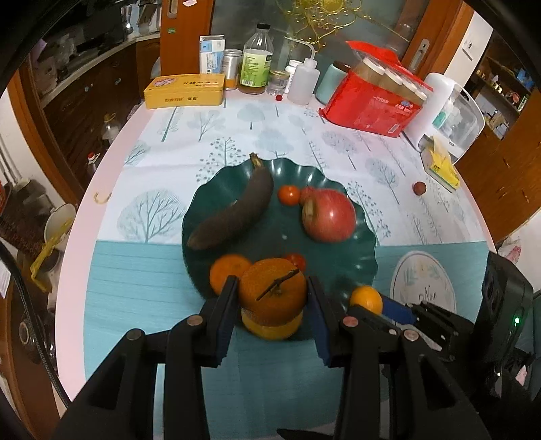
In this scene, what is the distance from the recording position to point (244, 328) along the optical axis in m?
0.173

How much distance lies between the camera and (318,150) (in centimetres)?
37.2

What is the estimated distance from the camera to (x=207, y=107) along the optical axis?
1.259 feet

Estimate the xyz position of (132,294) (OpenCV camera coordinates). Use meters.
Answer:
(-0.153, 0.072, 0.187)

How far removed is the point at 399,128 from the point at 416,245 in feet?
1.235

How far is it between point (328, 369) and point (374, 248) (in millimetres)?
163

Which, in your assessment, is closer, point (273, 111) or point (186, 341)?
point (186, 341)

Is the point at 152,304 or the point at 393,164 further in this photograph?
the point at 393,164

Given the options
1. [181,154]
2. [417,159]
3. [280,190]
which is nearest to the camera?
[280,190]

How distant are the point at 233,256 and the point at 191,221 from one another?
66 millimetres

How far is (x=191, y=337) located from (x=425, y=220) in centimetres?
46.6

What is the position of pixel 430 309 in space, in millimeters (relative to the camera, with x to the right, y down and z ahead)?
(167, 83, 155)

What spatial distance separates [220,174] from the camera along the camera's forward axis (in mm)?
258

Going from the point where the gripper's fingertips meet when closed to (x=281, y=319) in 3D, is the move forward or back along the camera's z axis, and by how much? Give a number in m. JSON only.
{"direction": "back", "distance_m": 0.029}

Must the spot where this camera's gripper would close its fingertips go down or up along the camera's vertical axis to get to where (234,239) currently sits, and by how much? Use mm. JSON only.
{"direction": "up", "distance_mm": 24}

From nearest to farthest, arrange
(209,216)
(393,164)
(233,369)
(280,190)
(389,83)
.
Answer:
(233,369) → (209,216) → (280,190) → (389,83) → (393,164)

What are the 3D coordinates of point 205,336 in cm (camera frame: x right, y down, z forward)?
(-2.4, 4.0, 6.8)

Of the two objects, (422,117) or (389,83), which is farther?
(422,117)

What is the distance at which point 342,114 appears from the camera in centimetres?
41.5

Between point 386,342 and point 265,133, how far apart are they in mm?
379

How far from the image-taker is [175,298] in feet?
0.650

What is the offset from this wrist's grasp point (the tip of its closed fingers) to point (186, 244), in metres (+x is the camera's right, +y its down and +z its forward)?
(-0.085, -0.019, 0.072)

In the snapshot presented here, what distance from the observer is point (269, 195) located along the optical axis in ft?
0.849

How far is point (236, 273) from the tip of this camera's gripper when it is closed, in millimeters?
60

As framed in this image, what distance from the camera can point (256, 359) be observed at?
7.25 inches

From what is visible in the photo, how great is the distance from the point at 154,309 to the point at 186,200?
14.4cm

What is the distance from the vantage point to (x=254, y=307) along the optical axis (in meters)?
0.098
